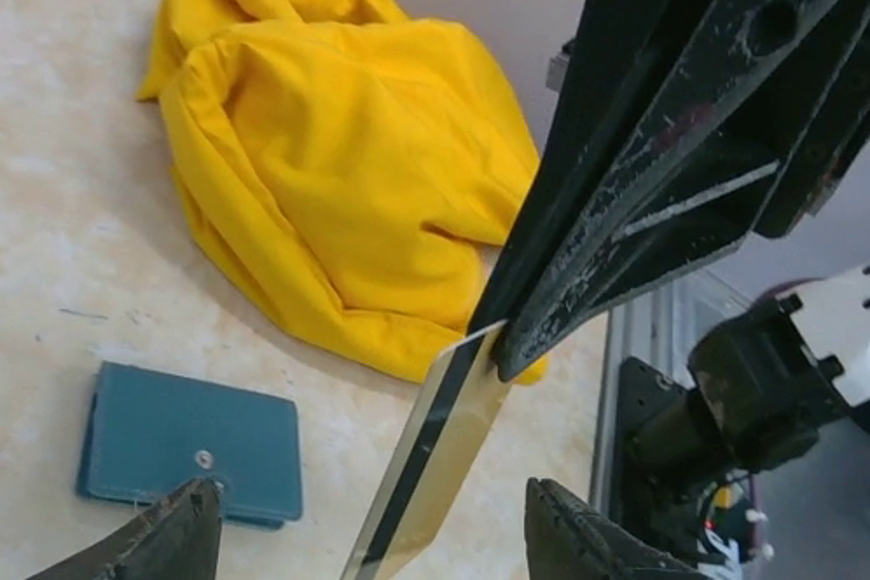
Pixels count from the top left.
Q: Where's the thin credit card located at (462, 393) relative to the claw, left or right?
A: right
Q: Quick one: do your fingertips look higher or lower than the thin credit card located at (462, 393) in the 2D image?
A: lower
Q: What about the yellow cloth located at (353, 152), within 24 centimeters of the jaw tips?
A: no
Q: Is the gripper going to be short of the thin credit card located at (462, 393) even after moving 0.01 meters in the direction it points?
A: yes
